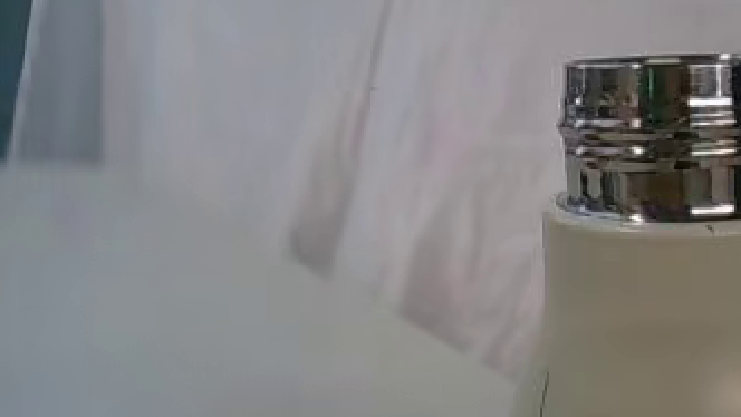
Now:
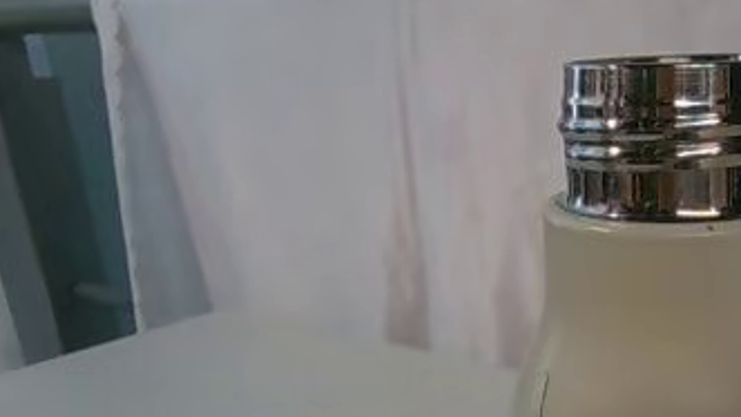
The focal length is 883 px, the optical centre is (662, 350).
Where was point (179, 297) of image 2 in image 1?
[67, 134]
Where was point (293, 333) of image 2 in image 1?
[192, 214]
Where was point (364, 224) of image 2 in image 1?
[301, 128]
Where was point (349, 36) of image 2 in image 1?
out of view
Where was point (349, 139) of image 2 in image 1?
[311, 38]
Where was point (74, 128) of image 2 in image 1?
out of view
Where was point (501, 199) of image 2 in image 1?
[453, 153]
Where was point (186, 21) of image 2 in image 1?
out of view
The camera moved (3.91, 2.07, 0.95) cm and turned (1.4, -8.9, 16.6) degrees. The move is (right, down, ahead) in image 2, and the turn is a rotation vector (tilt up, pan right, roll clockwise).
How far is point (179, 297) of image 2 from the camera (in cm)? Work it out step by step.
Same point in image 1: (67, 134)
Lens distortion: too large to triangulate
Estimated depth ≈ 98.8 cm
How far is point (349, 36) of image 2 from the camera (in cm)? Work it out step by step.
Same point in image 1: out of view, so can't triangulate
Estimated depth ≈ 76.8 cm
